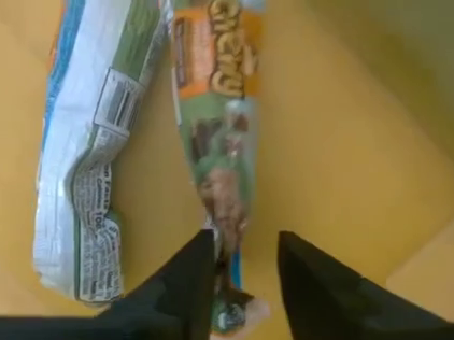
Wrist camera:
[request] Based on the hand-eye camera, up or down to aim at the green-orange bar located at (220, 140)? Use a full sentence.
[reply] In the camera picture, the vertical way to aim at the green-orange bar located at (220, 140) is up.
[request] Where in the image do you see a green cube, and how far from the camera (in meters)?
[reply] I don't see any green cube in this image.
